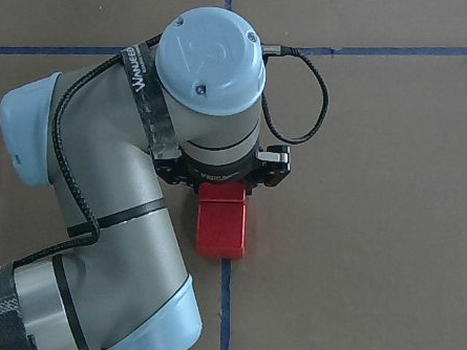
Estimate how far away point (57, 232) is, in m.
0.817
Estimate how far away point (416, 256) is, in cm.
81.1
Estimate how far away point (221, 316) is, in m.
0.785
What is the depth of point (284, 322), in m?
0.784
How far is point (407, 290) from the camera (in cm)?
79.4
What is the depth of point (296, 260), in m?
0.805
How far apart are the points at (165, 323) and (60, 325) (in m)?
0.072
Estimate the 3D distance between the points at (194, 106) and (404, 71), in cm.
43.7
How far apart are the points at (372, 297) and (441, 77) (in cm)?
28.3
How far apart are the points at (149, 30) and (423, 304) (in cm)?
45.4
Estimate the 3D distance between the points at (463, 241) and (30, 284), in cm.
50.1
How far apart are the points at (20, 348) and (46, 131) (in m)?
0.148
